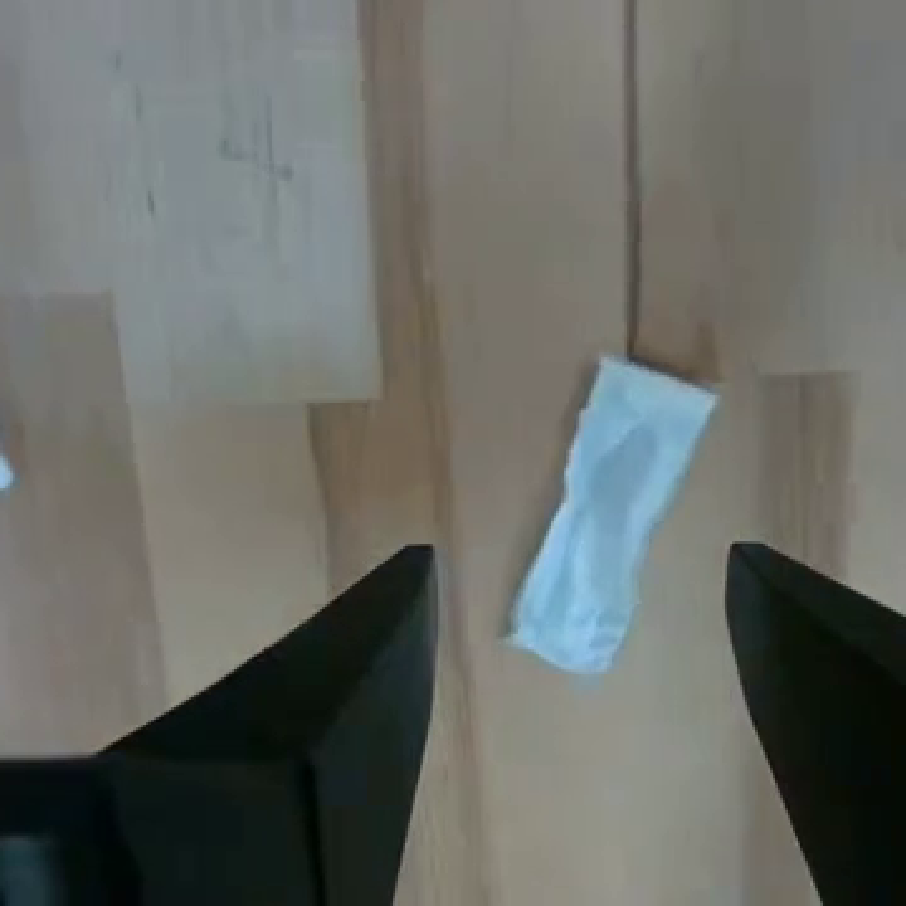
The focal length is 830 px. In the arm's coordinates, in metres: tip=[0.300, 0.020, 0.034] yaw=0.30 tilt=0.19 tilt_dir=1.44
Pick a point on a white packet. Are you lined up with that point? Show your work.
White packet: at (610, 512)
Spot straight below the gripper: (564, 509)
Error right in the image ≈ 0.009 m
Error up in the image ≈ -0.001 m
Image right, in the arm's axes = (cos(yaw), sin(yaw)) = (cos(0.30), sin(0.30)) = (0.955, 0.296)
Image up, in the arm's axes = (-sin(yaw), cos(yaw)) = (-0.296, 0.955)
Move = error right × image right + error up × image up = 0.009 × (0.955, 0.296) + (-0.001) × (-0.296, 0.955) = (0.009, 0.002) m
Target = tip + move = (0.300, 0.020) + (0.009, 0.002) = (0.309, 0.022) m
Distance to move = √(0.009² + 0.002²) = 0.009 m
Lined up (within 0.02 m)? 0.009 < 0.02, so yes
